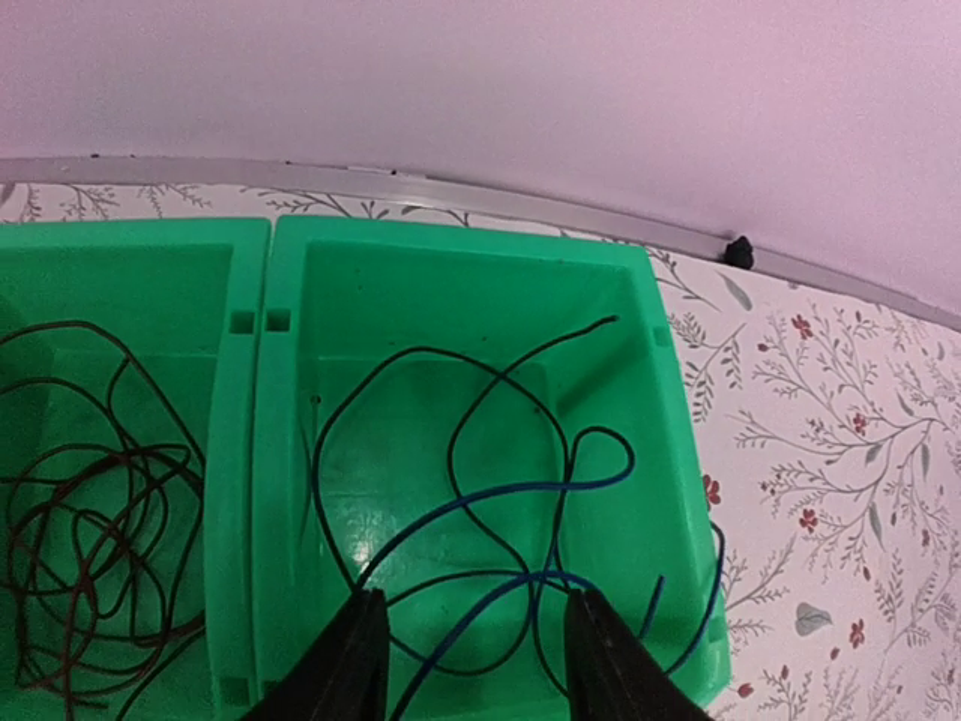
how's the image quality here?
A bit soft and grainy, with a pinkish tint.
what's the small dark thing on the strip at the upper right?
It's a small black lump, not clear exactly what it is.
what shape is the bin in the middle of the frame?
It's a roughly square, open-topped box.
Along the approach direction, how far is the metal rail @ (x=496, y=203) past the fingertips in cm? Tell me briefly.
Around 22.6cm forward.
